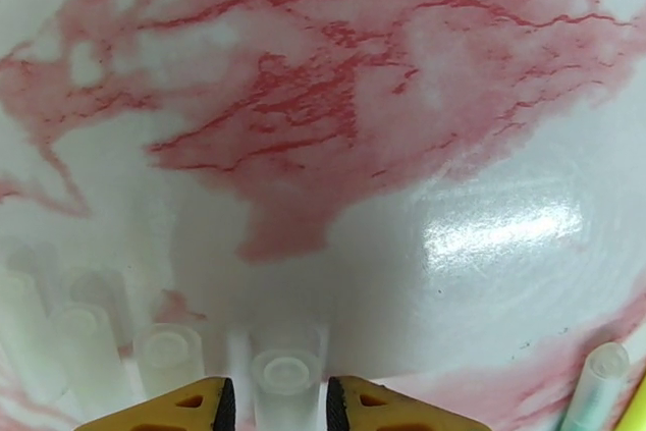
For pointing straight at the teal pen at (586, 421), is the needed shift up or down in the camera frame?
down

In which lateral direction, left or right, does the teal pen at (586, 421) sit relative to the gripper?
right

